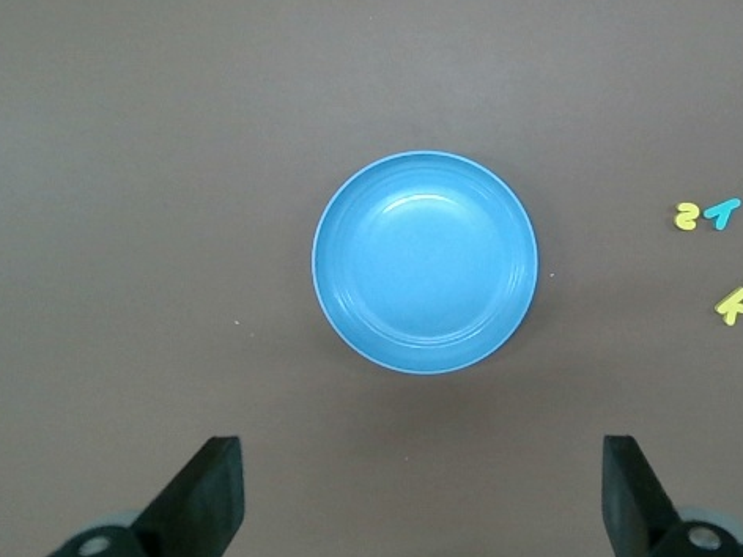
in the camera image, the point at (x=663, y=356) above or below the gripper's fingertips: above
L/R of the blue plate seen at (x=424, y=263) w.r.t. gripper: left
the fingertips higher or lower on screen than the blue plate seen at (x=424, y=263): lower
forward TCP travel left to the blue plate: 388 mm
